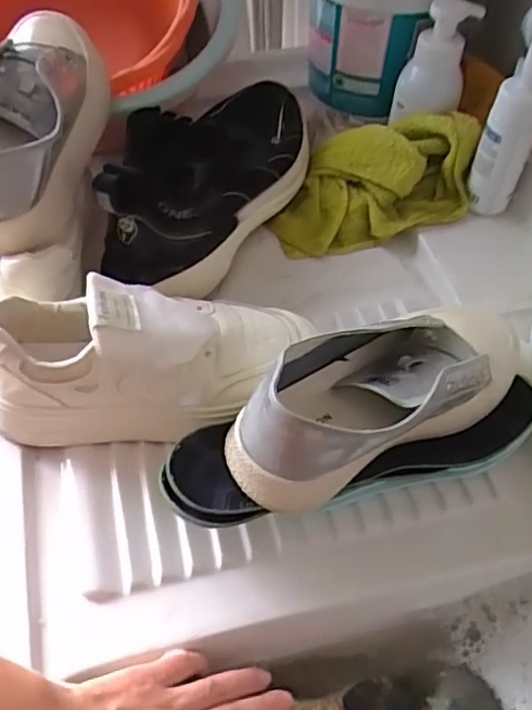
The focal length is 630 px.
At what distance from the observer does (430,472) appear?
464 millimetres

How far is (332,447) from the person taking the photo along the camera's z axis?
385 millimetres

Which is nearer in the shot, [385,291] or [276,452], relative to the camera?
[276,452]

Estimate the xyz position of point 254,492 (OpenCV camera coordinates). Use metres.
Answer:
(-0.008, 0.091, 0.419)

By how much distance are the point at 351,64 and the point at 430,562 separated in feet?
1.73

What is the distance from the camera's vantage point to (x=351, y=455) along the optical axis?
39.7 cm

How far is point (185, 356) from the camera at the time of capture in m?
0.44

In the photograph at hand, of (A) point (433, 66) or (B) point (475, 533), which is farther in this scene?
(A) point (433, 66)

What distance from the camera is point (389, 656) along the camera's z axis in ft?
1.55

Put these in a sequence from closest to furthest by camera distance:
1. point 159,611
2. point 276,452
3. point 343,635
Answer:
point 276,452 < point 159,611 < point 343,635

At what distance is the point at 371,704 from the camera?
1.506 ft

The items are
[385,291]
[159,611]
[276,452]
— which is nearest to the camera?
[276,452]

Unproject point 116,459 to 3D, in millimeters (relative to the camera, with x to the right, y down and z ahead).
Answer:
(-118, 83, 498)

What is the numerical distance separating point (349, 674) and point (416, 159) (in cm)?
47.7

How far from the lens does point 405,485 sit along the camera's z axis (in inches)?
18.56

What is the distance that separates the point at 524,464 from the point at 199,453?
0.846ft

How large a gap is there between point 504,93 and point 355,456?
0.39 meters

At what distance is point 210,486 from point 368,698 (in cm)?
19.6

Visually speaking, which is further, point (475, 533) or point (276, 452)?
point (475, 533)

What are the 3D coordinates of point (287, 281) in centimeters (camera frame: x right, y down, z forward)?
(2.1, -7.2, 62.3)

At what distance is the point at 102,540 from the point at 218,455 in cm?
10.5

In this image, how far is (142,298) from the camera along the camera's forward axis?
0.46 m

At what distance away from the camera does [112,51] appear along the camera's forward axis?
0.82 m
